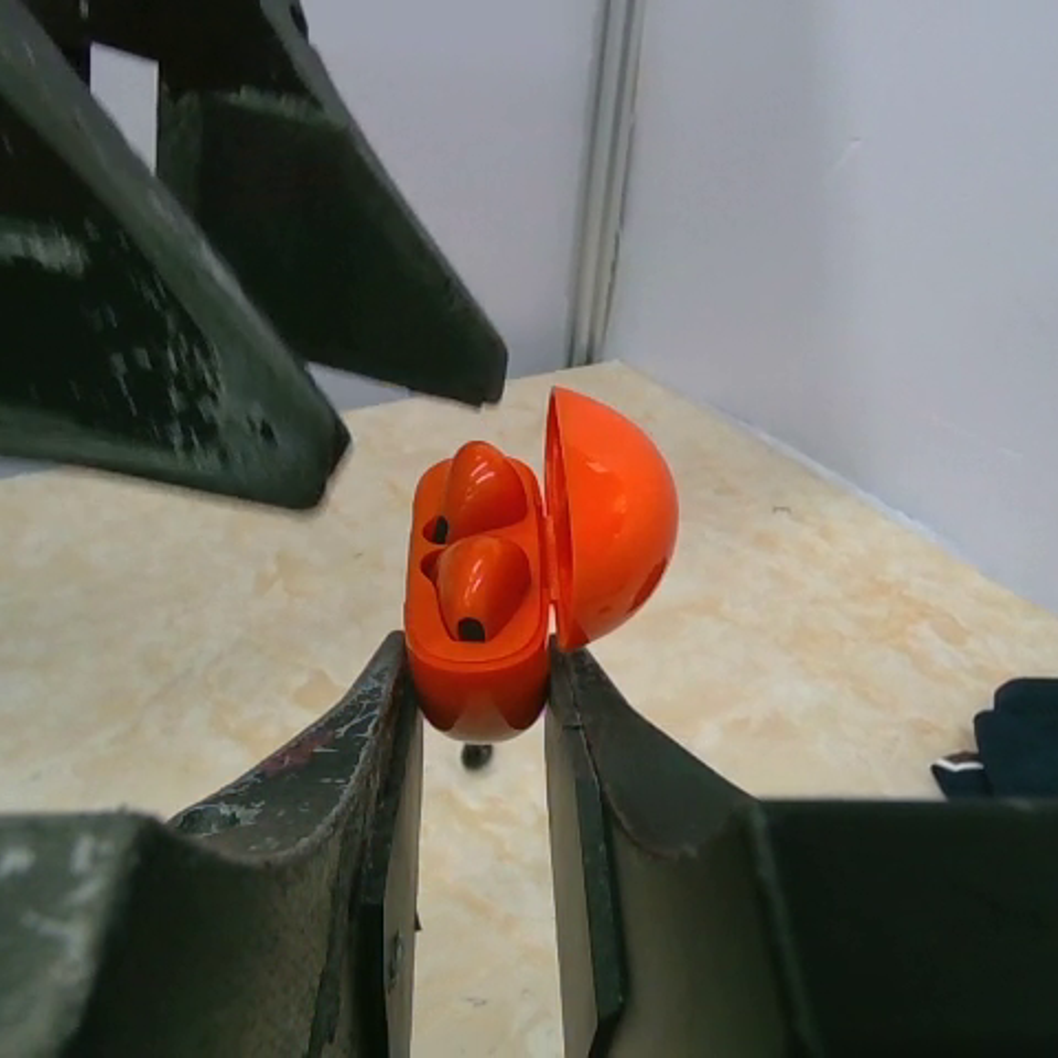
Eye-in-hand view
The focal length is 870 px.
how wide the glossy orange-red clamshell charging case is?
1.8 inches
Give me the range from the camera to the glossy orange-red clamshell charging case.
4.7 inches
